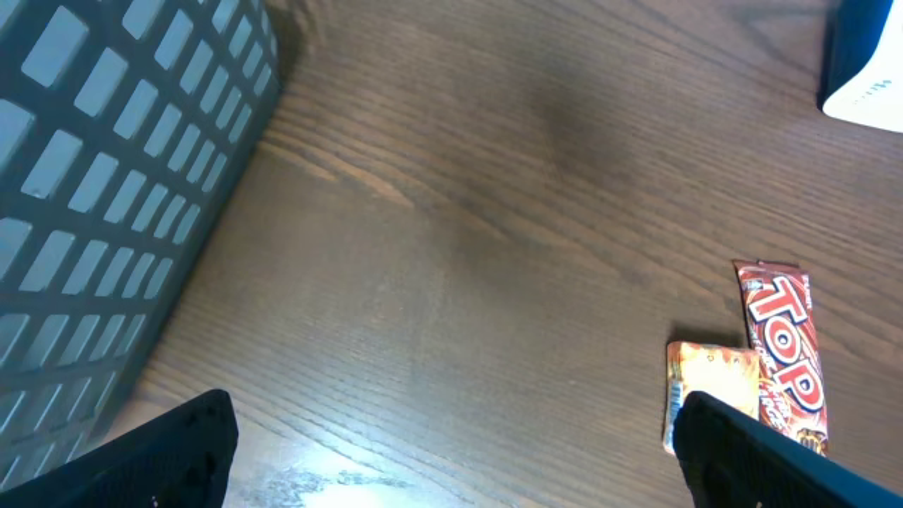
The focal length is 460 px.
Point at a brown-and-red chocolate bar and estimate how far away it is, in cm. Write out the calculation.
Location: (772, 281)
Edge pixels: (761, 361), (817, 352)
Apparent size = √((817 - 761)² + (361 - 352)²) = 57 px
True size ≈ 4.2 cm
Distance from the camera = focal length × true size / apparent size = 460 × 4.2 / 57 = 33.9 cm
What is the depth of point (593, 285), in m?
0.339
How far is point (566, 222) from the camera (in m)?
0.346
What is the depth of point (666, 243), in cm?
34.6
